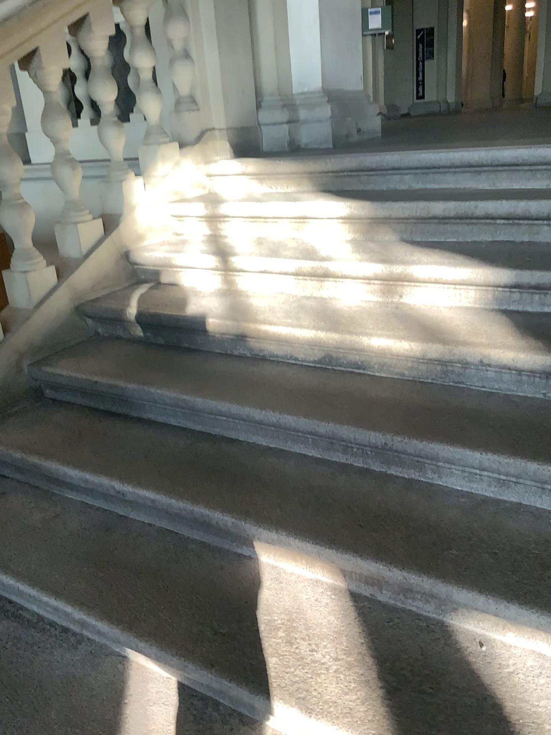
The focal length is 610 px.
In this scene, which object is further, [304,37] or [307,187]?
[304,37]

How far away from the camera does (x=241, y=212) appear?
2.69m

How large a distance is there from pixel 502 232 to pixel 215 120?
5.22ft

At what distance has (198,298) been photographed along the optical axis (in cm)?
234

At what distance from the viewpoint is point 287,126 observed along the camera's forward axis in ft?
10.6

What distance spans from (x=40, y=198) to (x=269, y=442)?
1.31 metres

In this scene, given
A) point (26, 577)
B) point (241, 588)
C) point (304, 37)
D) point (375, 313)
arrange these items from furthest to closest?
point (304, 37) > point (375, 313) > point (26, 577) > point (241, 588)

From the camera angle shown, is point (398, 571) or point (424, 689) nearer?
point (424, 689)

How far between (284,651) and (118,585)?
472 millimetres

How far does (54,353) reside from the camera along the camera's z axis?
2320mm

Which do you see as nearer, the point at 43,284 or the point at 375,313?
the point at 375,313

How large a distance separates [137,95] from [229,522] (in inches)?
77.1

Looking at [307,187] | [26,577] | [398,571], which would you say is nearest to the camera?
[398,571]

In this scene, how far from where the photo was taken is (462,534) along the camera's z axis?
4.57 ft

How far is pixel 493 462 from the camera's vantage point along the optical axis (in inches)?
56.5

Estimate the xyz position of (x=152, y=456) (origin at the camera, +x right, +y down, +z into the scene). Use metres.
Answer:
(-0.37, 0.29, 1.83)

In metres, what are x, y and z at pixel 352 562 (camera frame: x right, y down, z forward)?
(0.18, 0.46, 1.39)

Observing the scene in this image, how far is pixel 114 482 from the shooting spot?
173cm

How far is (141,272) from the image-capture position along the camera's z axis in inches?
101

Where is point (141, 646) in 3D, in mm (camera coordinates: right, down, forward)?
(-301, 644, 1377)

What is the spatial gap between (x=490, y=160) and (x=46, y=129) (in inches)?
66.6

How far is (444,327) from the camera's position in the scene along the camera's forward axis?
6.17 ft

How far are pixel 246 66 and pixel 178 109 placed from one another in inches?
18.8
